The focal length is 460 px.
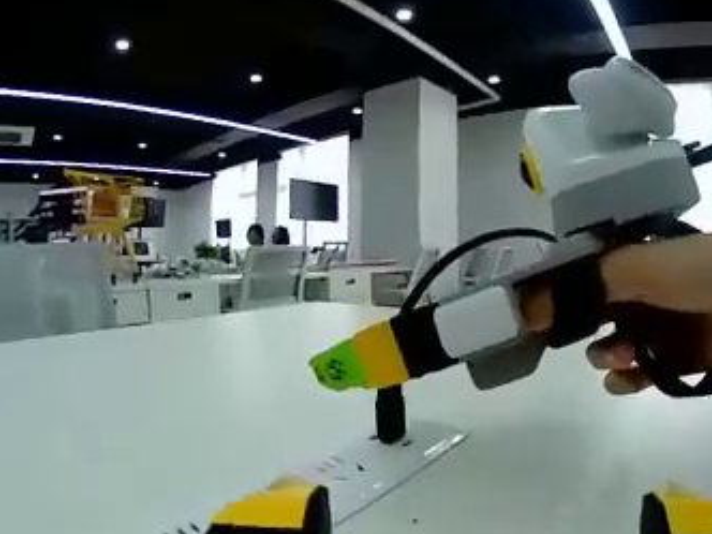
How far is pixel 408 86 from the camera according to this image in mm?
4104

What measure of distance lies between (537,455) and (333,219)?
162.46 inches

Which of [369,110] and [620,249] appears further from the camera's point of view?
[369,110]

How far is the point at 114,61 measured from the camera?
373.9 cm

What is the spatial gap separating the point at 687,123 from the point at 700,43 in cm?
93.2

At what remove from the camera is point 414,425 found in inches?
10.33

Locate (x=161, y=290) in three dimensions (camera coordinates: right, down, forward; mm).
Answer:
(-925, 103, 1990)

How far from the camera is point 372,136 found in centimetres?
438.2

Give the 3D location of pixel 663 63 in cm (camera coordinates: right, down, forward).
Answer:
(278.1, -201.4, 324.2)

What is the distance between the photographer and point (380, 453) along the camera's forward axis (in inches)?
8.90

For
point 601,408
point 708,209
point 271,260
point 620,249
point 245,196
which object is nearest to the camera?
point 620,249

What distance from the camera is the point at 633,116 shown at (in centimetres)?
15.1

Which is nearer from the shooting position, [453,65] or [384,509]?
[384,509]

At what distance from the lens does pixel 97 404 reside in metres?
0.30

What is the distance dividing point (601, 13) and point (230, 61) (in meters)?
3.40

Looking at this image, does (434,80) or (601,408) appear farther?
(434,80)

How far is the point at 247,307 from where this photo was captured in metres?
2.38

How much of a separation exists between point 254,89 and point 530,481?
524.4 cm

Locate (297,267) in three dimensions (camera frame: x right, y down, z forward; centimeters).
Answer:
(-34.1, -0.1, 258.7)

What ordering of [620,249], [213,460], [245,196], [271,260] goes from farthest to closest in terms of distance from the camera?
[245,196]
[271,260]
[213,460]
[620,249]

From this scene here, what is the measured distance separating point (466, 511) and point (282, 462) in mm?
101

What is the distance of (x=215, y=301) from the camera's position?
2.21m

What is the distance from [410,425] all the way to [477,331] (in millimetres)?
121
